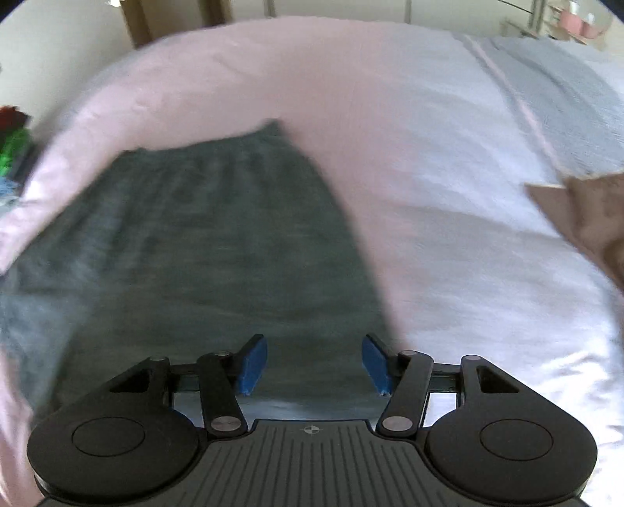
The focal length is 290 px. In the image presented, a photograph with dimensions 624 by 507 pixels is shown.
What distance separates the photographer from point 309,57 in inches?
19.95

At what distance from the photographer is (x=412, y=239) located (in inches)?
10.15

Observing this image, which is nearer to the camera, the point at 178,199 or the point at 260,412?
the point at 260,412

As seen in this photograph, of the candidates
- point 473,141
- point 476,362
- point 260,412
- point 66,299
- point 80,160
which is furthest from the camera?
point 80,160

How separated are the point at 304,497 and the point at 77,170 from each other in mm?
595

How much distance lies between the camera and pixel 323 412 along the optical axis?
0.176 meters

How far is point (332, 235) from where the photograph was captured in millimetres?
262

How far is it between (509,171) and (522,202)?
0.183ft

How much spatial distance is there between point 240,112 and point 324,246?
29.5cm

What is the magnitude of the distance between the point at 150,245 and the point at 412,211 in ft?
0.876

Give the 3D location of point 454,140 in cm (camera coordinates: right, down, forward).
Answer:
(20.0, -17.9, 34.0)

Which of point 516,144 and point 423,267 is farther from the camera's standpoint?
point 516,144

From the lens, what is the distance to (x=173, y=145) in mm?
369

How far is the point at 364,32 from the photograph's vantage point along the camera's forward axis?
0.618 m

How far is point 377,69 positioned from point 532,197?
0.381 meters

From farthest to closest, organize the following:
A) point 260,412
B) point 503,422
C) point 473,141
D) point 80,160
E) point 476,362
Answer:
point 80,160, point 473,141, point 260,412, point 476,362, point 503,422

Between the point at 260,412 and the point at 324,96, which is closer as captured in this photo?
the point at 260,412

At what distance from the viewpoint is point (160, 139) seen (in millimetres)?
384

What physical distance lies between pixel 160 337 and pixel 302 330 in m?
0.116

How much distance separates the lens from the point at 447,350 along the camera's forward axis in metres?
0.191

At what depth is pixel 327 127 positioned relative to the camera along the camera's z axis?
35.8cm

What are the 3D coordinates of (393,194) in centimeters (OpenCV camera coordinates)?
(8.7, -7.9, 29.1)

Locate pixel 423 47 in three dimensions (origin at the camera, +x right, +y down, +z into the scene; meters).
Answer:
(0.292, -0.576, 0.548)
